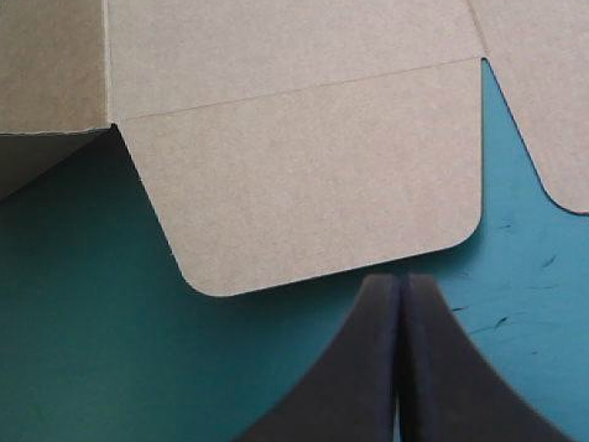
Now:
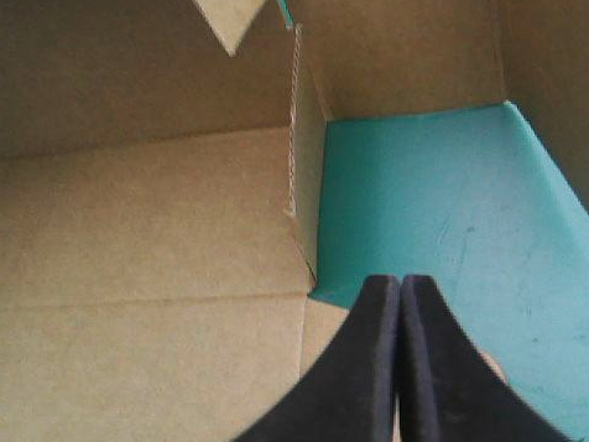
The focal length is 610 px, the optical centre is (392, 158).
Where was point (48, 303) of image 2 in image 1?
out of view
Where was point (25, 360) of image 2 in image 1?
out of view
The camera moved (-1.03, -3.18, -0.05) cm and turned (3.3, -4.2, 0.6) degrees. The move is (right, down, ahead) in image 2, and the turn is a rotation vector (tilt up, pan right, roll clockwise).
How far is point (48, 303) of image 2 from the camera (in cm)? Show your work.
Same point in image 1: out of view, so can't triangulate
Estimated depth: about 32.3 cm
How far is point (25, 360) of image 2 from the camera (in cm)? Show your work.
Same point in image 1: out of view, so can't triangulate
Estimated depth: about 31.1 cm
